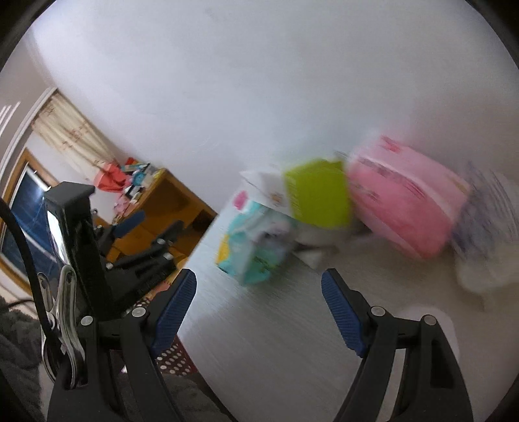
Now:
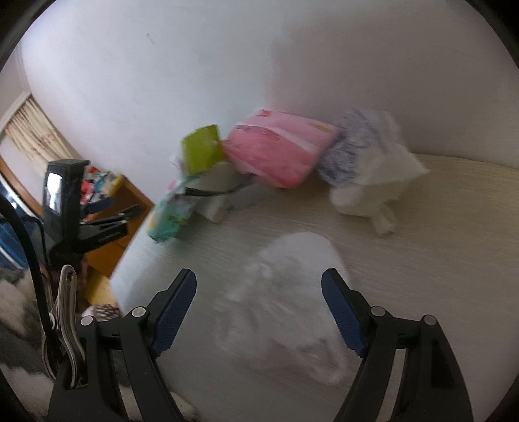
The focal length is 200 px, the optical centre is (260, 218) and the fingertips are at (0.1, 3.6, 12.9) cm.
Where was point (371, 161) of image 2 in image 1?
[510, 259]
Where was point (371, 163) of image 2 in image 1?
[509, 262]
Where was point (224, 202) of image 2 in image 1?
[329, 248]
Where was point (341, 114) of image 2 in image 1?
[465, 160]
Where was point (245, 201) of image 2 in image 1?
[355, 253]
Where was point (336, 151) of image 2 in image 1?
[470, 219]
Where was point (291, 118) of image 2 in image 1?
[426, 163]
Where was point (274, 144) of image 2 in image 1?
[420, 206]
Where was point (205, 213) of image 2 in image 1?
[302, 256]
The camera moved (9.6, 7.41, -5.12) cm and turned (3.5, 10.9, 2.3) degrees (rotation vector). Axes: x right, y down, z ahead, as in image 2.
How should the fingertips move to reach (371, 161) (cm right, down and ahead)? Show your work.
Match in image 1: (510, 259)
Lens distortion: too large to triangulate
Depth by eye ~ 13.4 cm
Right of the camera ~ 8.7 cm
Down from the camera ~ -4.5 cm
Offset = (right, down, depth) - fingertips = (8.7, -4.5, 13.4) - (0.1, 3.6, 12.9) = (8.6, -8.1, 0.5) cm
Would the fingertips close on that exact spot? no
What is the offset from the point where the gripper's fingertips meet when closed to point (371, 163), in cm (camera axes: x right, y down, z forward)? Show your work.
Match in image 1: (509, 262)
Lens distortion: too large to triangulate
Depth by eye ~ 13.4 cm
Right of the camera ~ 8.6 cm
Down from the camera ~ -4.3 cm
Offset = (right, down, depth) - fingertips = (8.6, -4.3, 13.4) - (0.1, 3.6, 12.9) = (8.5, -7.9, 0.5) cm
Would the fingertips close on that exact spot? no
